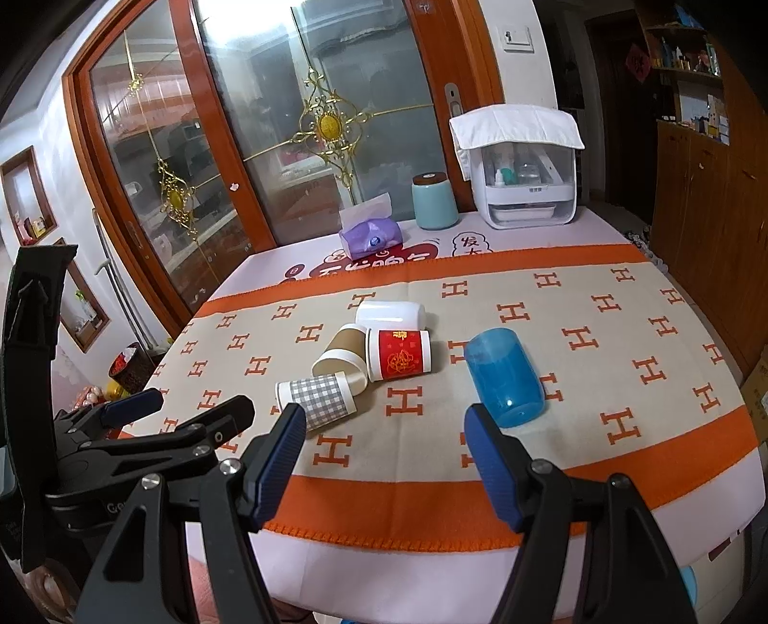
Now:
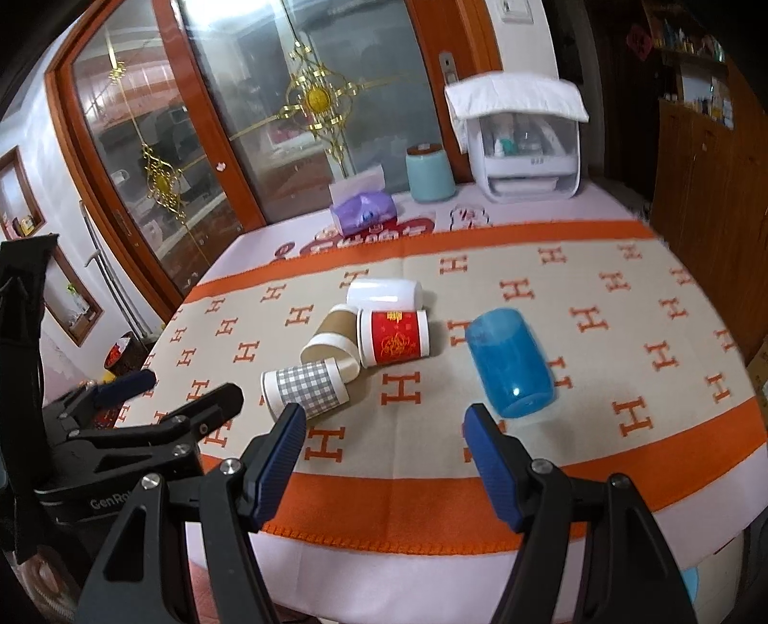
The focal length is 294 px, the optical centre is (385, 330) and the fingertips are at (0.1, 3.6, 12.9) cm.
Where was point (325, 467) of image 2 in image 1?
[333, 471]
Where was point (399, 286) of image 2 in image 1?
[404, 307]
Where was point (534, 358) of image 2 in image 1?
[527, 374]
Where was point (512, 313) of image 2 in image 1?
[508, 333]
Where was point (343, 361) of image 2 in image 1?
[352, 375]
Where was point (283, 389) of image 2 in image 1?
[297, 398]
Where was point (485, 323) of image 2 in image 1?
[482, 343]
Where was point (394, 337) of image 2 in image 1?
[399, 353]
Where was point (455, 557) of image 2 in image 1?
[454, 553]
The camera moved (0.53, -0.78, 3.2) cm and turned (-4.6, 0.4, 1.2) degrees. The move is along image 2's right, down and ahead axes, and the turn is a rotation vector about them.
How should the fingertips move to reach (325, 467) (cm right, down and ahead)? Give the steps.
Same point in image 1: (333, 471)
Lens distortion: too large to triangulate
Estimated depth ≈ 28.3 cm
Right of the camera ≈ -6.3 cm
Down from the camera ≈ 14.5 cm
From the fingertips = (right, down, depth) - fingertips = (-6.3, 14.5, 28.3) - (0.1, 3.6, 12.9) = (-6.4, 10.9, 15.4) cm
Between the fingers? no
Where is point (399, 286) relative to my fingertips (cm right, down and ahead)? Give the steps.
Same point in image 1: (404, 307)
Lens distortion: small
With the camera's turn undone = (404, 307) rotated by (4.6, -0.4, -1.2) degrees = (401, 283)
Disparity in y = 283 - 286 = -3 px, too small to triangulate
Estimated depth ≈ 37.0 cm
Right of the camera = (x - centre x) * depth / focal length = (399 - 385) * 37.0 / 294 = 1.8 cm
Down from the camera = (y - centre y) * depth / focal length = (286 - 330) * 37.0 / 294 = -5.5 cm
From the fingertips = (right, down, depth) - fingertips = (1.8, -5.5, 37.0) - (0.1, 3.6, 12.9) = (1.7, -9.1, 24.1) cm
Between the fingers? no
